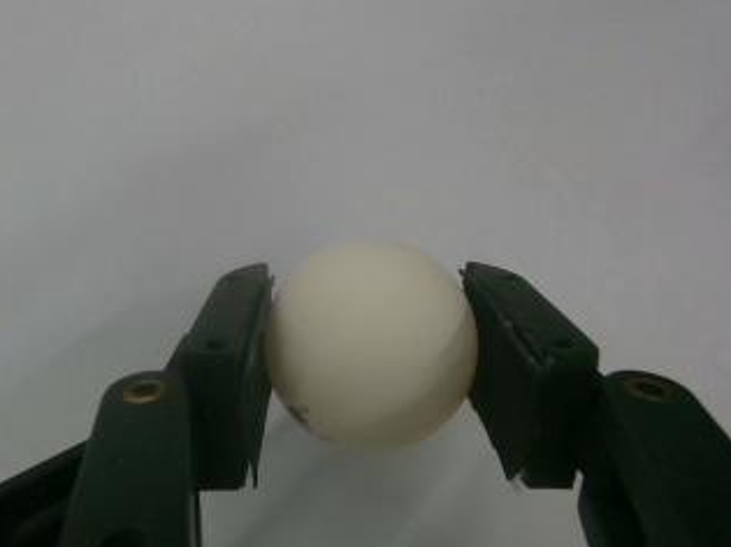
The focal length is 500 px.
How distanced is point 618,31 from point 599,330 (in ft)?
0.60

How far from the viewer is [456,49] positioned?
0.776 ft

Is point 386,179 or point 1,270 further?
point 386,179

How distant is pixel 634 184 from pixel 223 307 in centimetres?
19.0

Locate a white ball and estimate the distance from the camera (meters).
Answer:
(372, 339), 0.072 meters

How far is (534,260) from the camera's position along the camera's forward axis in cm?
17.9

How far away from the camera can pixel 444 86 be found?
22.1cm

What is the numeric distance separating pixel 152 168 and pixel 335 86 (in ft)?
0.28

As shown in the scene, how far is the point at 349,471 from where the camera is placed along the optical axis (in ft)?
0.43

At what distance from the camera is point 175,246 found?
0.15 meters

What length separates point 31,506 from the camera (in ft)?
0.20

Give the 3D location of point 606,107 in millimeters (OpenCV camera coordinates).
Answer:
(106, -74, 233)

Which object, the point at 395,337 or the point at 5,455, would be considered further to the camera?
the point at 5,455

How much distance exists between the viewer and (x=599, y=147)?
21.8 centimetres

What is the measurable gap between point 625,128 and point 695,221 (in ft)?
0.16

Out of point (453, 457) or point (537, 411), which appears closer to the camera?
point (537, 411)

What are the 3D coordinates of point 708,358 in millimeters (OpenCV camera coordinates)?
(110, 27, 172)

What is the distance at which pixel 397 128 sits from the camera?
0.20 metres
